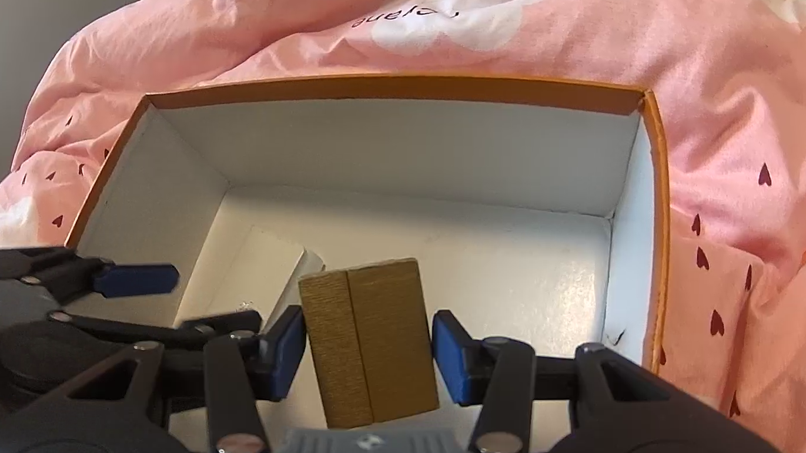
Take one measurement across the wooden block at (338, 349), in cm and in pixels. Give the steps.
Physical span ≈ 1.5 cm
Endpoints: (312, 354), (359, 346)
Apparent span = √((359 - 312)² + (354 - 346)²) = 48 px
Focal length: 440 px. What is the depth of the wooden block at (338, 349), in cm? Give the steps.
Distance from the camera = focal length · physical span / apparent span = 440 · 1.5 / 48 = 13.8 cm
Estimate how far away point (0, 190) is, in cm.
36.5
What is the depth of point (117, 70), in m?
0.415
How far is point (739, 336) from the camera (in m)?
0.166
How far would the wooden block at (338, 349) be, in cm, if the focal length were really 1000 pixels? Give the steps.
Distance from the camera = focal length · physical span / apparent span = 1000 · 1.5 / 48 = 31.2 cm
